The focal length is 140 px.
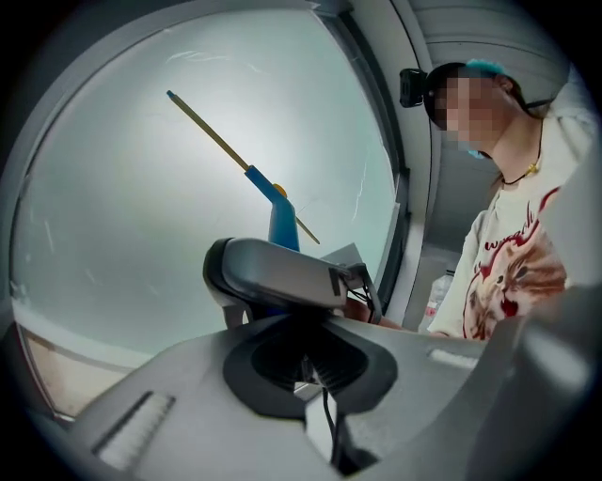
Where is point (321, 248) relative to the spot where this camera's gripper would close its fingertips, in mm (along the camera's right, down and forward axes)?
(51, -32, 338)

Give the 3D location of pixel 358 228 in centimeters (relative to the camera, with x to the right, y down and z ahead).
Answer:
(26.9, -6.4, 65.1)

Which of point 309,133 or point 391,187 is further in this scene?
point 391,187

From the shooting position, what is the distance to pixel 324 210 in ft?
1.40

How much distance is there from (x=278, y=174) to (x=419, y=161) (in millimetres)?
1763

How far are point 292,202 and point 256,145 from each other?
0.15 meters

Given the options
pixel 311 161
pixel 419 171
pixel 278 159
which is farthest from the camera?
pixel 419 171

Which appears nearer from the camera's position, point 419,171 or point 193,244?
point 193,244

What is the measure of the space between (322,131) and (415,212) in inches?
93.88

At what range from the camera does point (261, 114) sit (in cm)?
22.6

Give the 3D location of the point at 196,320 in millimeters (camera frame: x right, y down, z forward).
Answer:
(-198, 147, 206)

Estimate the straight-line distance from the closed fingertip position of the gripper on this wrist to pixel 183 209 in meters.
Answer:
0.23

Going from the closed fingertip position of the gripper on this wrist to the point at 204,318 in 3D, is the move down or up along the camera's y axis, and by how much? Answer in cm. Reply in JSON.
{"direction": "down", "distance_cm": 9.2}

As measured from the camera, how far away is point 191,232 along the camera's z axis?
190 mm

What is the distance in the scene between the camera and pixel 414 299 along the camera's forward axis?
61.86 inches

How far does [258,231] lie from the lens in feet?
0.92

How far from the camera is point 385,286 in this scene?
1104 millimetres

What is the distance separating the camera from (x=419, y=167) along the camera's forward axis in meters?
1.24

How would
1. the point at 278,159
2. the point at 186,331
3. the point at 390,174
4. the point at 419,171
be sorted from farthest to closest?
1. the point at 419,171
2. the point at 390,174
3. the point at 278,159
4. the point at 186,331

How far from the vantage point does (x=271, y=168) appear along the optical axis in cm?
27.2

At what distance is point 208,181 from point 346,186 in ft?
1.50

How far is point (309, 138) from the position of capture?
1.082 ft

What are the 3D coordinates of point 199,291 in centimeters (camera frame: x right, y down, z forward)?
(-18.1, 8.8, 21.0)

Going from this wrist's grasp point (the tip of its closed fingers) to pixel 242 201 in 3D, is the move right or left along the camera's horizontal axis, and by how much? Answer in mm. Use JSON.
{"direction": "left", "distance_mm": 119}

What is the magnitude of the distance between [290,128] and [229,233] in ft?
0.91

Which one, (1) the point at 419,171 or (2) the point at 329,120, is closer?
(2) the point at 329,120

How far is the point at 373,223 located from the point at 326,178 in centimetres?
55.7
